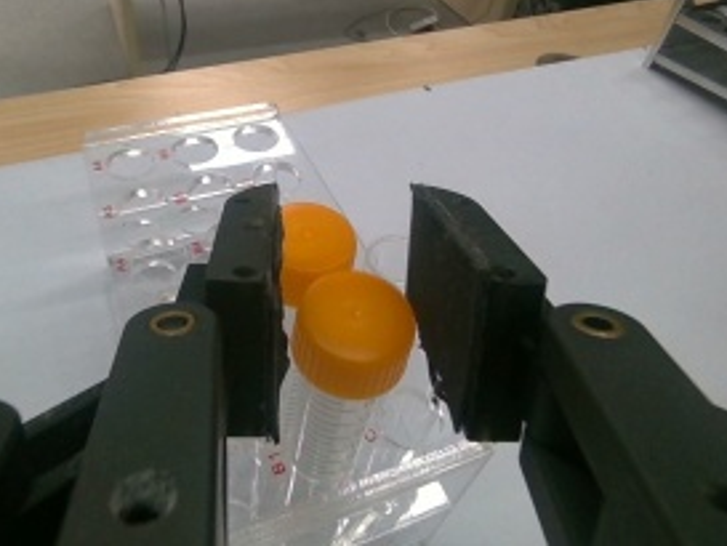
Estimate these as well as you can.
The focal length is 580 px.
(1) In this picture, how far from the camera is the orange cap at 352,339 in millimetres? A rough figure will do.
Solution: 87
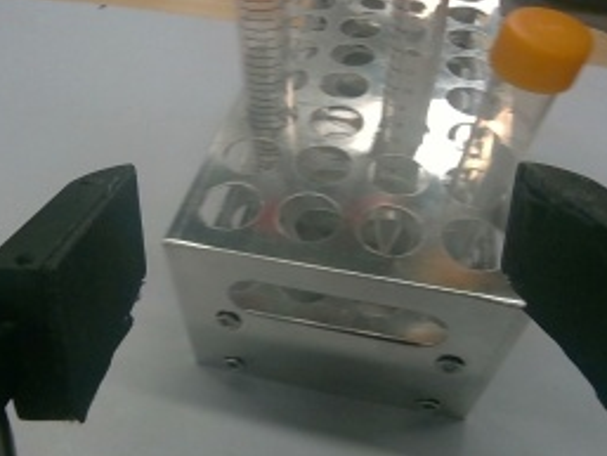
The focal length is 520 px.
(2) In this picture, how far from the camera is the orange cap at 544,43 in millimetres? A rough figure will do.
Solution: 114
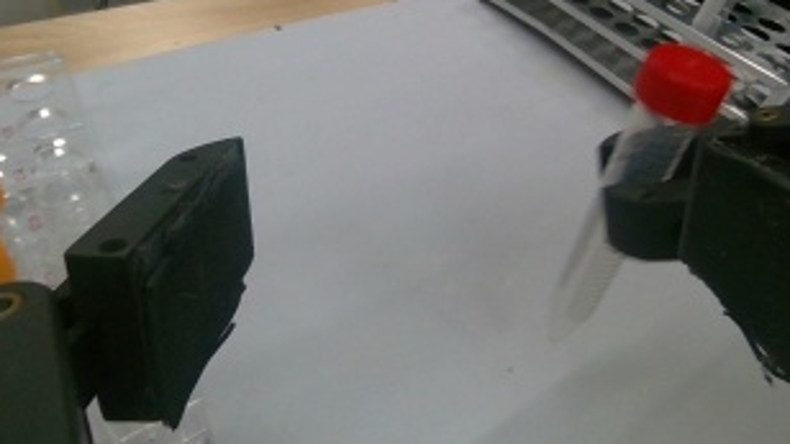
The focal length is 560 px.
(3) In this picture, how far from the camera is the red cap at 683,78 in millimetres? A rough figure will do.
Solution: 129
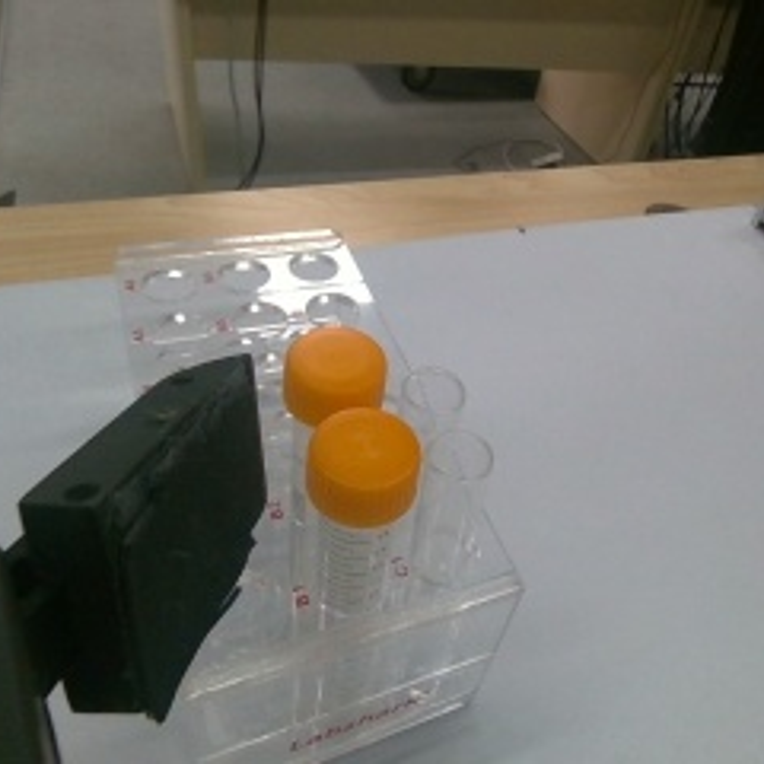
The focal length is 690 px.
(4) In this picture, how far from the camera is the orange cap at 364,453 in millimetres? A rough figure will do.
Solution: 124
